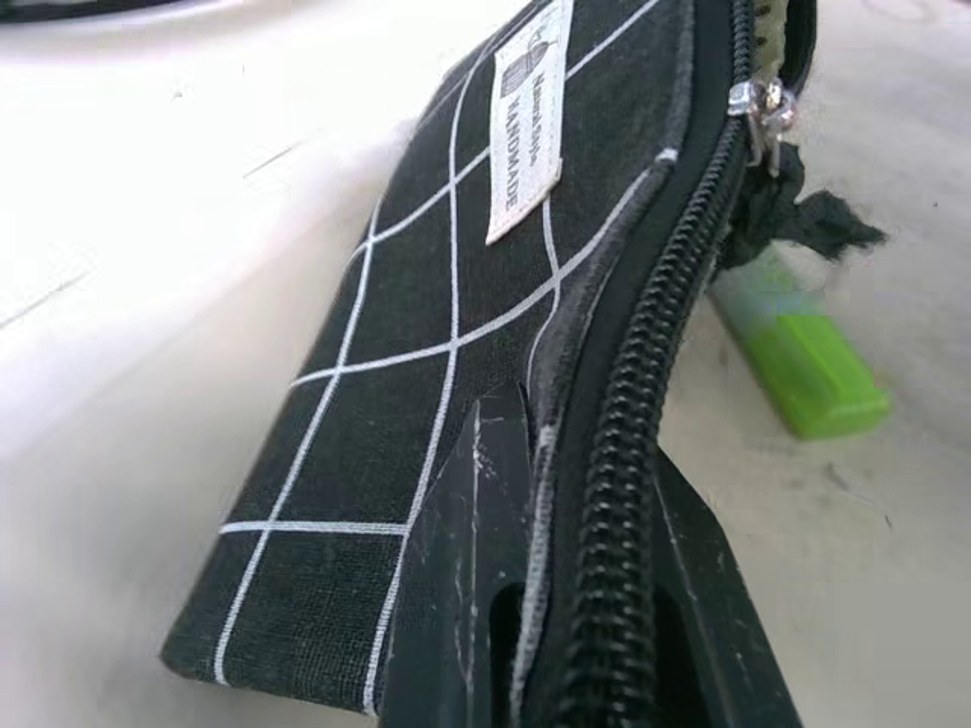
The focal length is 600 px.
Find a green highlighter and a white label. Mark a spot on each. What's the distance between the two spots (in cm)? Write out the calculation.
Green highlighter: pixel (813, 378), depth ≈ 16.2 cm
White label: pixel (531, 61), depth ≈ 14.9 cm
Gap across the image ≈ 11.2 cm
Depth gap = 16.2 - 14.9 = 1.3 cm
Distance = sqrt(gap across the image^2 + depth gap^2) = sqrt(11.2^2 + 1.3^2) = 11.3 cm
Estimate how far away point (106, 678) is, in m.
0.11
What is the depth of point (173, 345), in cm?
16.6
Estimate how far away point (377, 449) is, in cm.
12.1
